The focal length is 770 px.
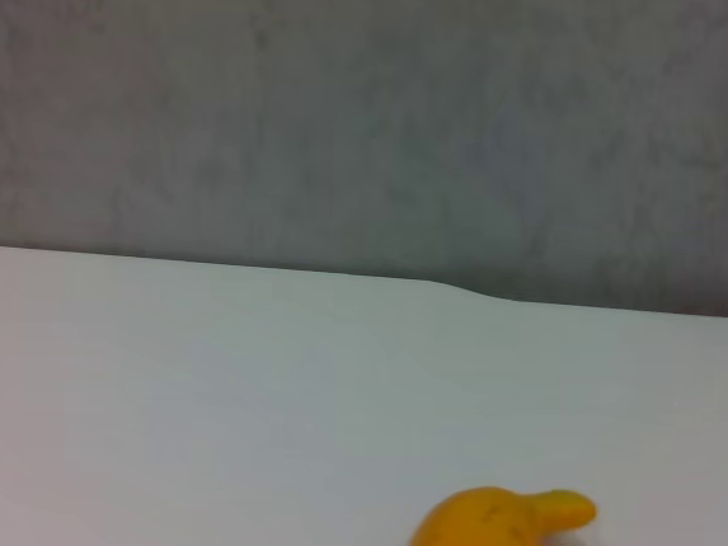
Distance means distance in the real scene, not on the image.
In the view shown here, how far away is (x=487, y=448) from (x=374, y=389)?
6.9 centimetres

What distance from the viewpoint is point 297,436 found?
0.353 meters

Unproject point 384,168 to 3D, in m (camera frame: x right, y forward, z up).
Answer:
(0.014, 0.518, 0.070)

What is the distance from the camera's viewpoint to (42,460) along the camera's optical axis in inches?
12.49

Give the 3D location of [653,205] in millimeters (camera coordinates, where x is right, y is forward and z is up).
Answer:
(196, 536, 46)

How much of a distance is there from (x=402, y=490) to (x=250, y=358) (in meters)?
0.129

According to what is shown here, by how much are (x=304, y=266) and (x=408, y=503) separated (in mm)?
256

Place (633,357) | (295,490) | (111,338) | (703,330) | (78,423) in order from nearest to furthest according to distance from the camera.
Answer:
(295,490) → (78,423) → (111,338) → (633,357) → (703,330)

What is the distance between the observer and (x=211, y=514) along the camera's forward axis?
296mm

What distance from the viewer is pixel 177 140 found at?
0.502 metres

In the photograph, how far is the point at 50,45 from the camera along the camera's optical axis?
47.9cm

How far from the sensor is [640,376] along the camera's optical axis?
1.459 ft

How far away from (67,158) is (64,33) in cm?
7.8

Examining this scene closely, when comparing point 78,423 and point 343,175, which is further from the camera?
point 343,175

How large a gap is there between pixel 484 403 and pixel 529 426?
26mm

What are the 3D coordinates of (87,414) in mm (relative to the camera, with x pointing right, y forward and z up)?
(-127, 352, -65)

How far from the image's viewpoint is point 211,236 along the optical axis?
0.529 m

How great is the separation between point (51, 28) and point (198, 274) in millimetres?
177

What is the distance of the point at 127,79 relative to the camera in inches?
19.19

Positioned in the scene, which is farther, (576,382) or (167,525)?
(576,382)

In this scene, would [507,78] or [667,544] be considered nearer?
[667,544]

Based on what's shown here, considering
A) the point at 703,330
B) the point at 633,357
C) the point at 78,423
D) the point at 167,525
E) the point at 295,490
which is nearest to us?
the point at 167,525

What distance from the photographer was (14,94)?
19.23 inches
